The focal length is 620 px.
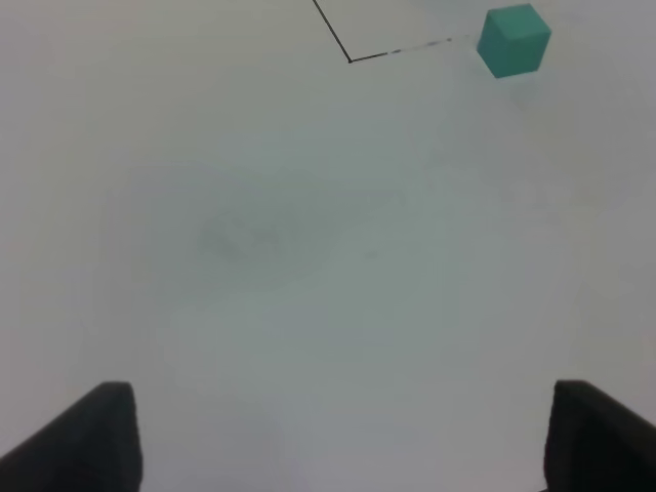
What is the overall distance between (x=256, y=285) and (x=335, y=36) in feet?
0.90

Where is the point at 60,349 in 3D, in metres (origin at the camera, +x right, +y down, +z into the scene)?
(-0.162, 0.059, 0.372)

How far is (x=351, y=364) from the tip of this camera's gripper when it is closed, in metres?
0.26

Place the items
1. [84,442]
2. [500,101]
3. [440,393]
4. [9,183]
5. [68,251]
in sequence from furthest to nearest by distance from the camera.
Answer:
[500,101] > [9,183] > [68,251] > [440,393] > [84,442]

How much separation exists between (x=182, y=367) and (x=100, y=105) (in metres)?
0.24

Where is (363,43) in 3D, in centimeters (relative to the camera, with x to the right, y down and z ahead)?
(2.7, -18.6, 56.2)

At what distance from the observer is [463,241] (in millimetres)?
440

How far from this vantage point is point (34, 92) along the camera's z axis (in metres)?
0.50

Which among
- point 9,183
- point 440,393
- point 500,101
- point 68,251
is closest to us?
point 440,393

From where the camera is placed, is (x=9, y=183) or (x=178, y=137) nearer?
(x=9, y=183)

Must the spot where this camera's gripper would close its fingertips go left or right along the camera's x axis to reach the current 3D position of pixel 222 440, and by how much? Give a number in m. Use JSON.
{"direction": "left", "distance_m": 0.065}

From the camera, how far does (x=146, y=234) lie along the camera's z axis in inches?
16.74

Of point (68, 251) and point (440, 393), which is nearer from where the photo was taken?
point (440, 393)

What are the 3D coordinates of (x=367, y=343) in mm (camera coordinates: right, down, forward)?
(21, 59, 387)

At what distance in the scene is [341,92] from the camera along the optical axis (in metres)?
0.52

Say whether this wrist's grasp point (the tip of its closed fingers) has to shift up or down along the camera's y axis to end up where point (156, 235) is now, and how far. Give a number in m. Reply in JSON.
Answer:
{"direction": "up", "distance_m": 0.040}

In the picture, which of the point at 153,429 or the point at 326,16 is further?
the point at 326,16

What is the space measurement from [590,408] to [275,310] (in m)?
0.31

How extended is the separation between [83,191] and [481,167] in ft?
0.97

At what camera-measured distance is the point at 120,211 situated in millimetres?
435

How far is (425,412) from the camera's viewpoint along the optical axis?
36.3cm

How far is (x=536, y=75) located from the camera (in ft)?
1.80

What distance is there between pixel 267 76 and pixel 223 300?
0.727 ft

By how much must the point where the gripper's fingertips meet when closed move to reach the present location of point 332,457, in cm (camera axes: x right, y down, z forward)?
(-0.4, 8.5, 22.1)

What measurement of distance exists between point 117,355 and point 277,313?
0.10 metres

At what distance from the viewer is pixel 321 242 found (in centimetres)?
43.1

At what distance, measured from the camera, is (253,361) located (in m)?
0.38
